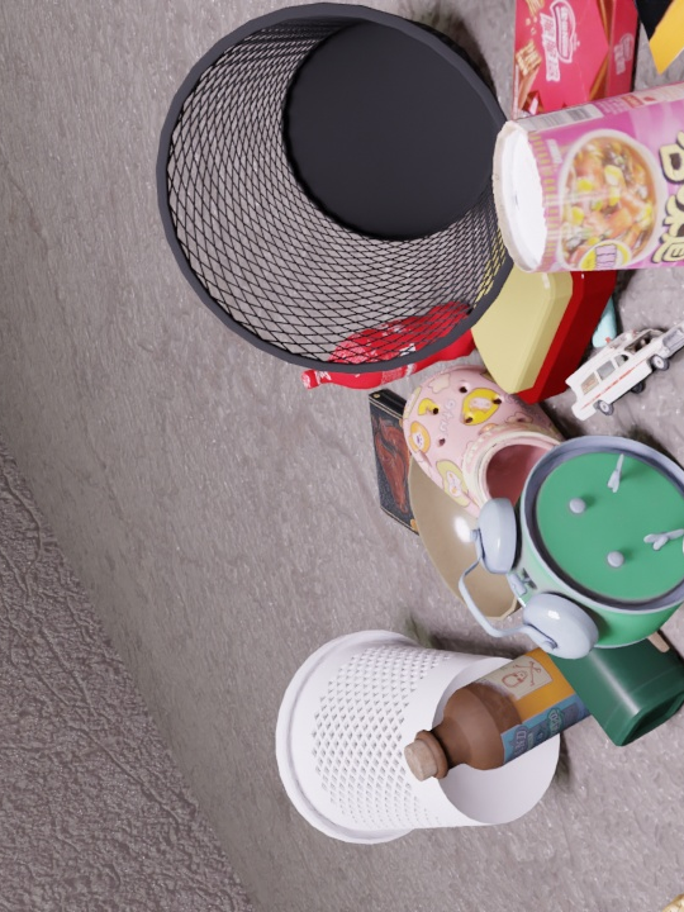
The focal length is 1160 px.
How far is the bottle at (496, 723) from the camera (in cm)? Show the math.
Endpoints: (408, 766), (567, 680)
True size ≈ 14.0 cm
Size in pixels = √((567 - 408)² + (766 - 680)²) = 181 px
Depth = focal length × true size / size in pixels = 1160 × 14.0 / 181 = 89.7 cm
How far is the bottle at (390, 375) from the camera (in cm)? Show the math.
Endpoints: (305, 386), (467, 330)
True size ≈ 12.4 cm
Size in pixels = √((467 - 305)² + (386 - 330)²) = 171 px
Depth = focal length × true size / size in pixels = 1160 × 12.4 / 171 = 84.1 cm
